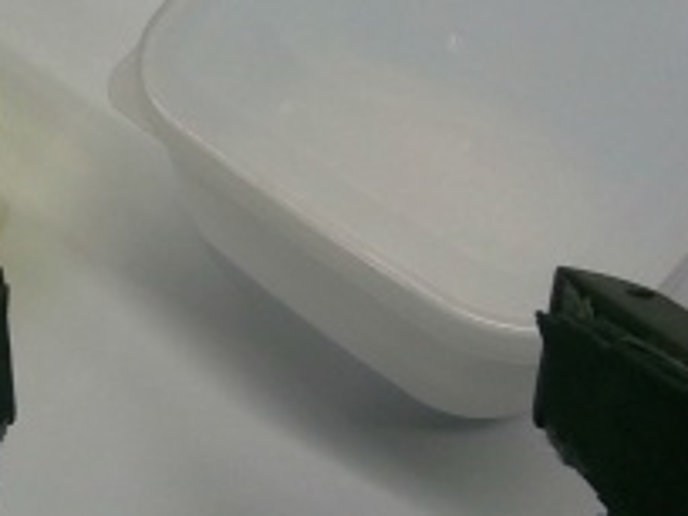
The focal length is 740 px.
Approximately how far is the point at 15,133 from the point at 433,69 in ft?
0.487

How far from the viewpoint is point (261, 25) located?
16.7 cm

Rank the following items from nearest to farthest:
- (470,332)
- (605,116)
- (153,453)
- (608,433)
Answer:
(608,433) < (470,332) < (605,116) < (153,453)

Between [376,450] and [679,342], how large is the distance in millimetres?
116

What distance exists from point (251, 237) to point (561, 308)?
0.092 m

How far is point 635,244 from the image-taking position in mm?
142

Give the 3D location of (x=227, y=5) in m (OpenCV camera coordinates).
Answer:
(-0.027, -0.059, 0.170)

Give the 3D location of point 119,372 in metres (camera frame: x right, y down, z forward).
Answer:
(-0.062, 0.032, 0.195)

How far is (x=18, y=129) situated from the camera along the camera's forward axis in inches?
9.27

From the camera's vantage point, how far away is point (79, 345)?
0.650ft

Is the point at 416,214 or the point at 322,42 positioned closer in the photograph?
the point at 416,214

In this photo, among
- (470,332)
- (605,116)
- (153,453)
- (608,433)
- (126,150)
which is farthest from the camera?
(126,150)

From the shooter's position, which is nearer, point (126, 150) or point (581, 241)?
point (581, 241)

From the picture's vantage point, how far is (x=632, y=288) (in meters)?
0.096

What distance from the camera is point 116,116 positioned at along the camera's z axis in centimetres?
23.9

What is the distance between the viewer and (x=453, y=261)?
13.9 cm

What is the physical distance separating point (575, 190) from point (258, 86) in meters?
0.067

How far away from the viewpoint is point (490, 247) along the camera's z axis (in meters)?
0.141

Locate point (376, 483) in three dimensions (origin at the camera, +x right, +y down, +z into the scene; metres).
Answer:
(0.007, 0.056, 0.184)

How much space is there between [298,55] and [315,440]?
0.311 feet

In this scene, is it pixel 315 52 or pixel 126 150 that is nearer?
pixel 315 52

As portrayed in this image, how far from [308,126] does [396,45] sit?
0.029m

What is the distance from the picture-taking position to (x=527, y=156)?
151 millimetres
